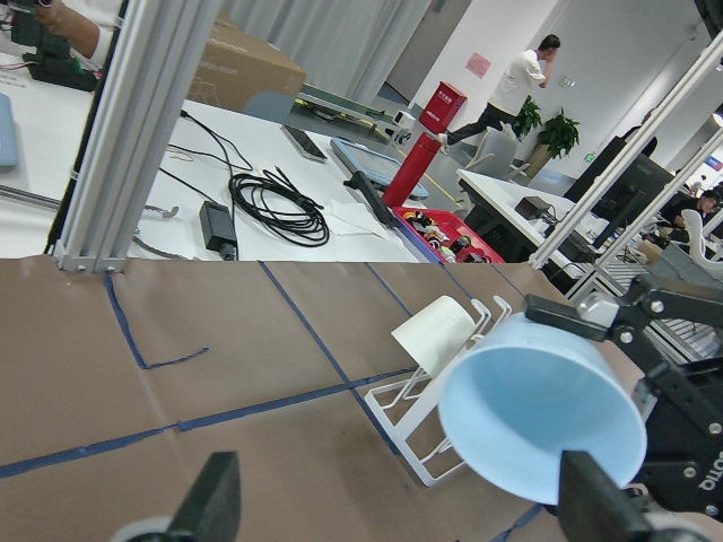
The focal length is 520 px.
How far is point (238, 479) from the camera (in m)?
0.147
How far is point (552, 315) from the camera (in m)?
0.282
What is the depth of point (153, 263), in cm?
64.8
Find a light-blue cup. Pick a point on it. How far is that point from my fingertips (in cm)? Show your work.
Where the fingertips would meet: pixel (405, 461), depth ≈ 16.0 cm
Light-blue cup: pixel (533, 394), depth ≈ 30.3 cm
Ahead = object depth − fingertip depth = 30.3 − 16.0 = 14.3 cm
Right of the fingertips ≈ 8.6 cm
Down from the fingertips ≈ 1.3 cm
Distance = √(ahead² + right² + down²) = √(14.3² + 8.6² + 1.3²) = 16.7 cm
